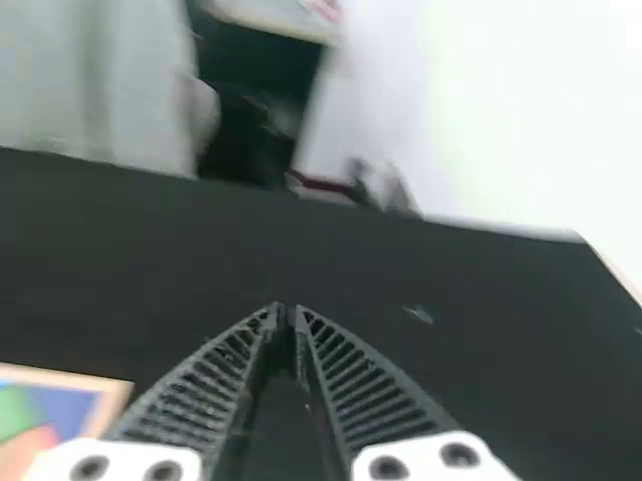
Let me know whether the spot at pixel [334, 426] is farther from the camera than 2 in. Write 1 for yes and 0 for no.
1

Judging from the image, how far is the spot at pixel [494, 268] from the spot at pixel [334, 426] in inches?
16.8 in

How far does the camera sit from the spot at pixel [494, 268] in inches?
18.5 in

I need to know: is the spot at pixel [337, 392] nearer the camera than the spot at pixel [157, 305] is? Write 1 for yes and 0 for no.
1

